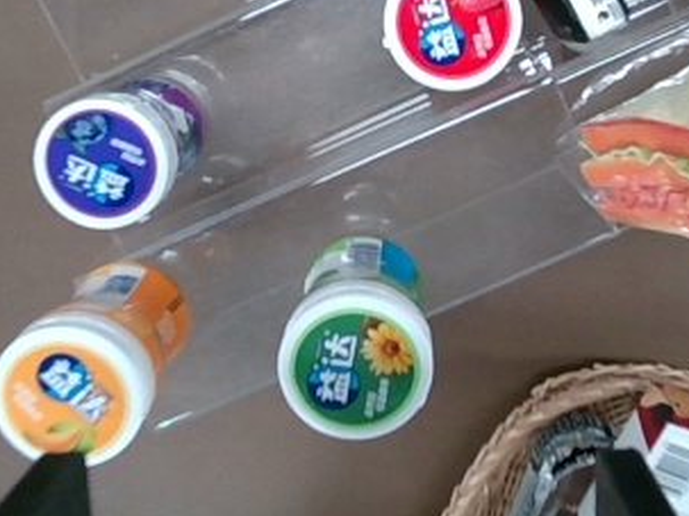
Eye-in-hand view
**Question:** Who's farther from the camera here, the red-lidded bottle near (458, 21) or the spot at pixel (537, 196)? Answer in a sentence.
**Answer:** The spot at pixel (537, 196) is further.

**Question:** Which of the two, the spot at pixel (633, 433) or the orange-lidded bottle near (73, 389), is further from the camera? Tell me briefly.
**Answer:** The spot at pixel (633, 433), by depth.

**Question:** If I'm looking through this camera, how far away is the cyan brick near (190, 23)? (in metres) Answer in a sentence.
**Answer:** This photo doesn't show any cyan brick.

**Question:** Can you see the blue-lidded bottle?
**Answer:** Yep.

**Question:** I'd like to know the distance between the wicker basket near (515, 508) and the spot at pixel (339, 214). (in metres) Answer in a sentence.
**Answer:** I'd say 0.198 metres.

